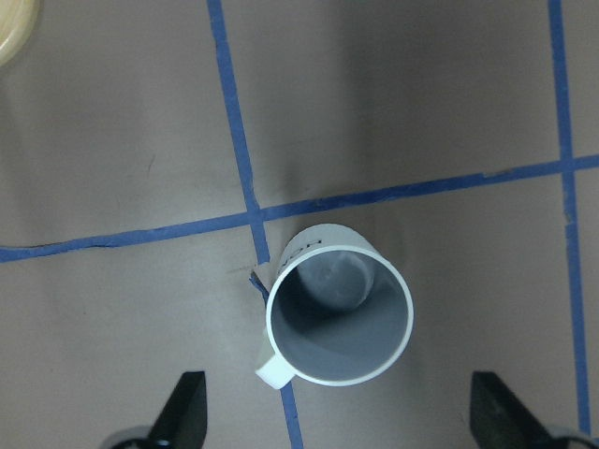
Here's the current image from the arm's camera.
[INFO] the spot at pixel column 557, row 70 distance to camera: 318 millimeters.
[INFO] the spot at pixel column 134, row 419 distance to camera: 358 millimeters.
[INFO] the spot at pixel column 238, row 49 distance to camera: 312 millimeters.
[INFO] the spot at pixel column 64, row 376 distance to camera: 350 millimeters.
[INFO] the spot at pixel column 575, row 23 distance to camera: 313 millimeters.
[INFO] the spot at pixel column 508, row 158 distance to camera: 327 millimeters.
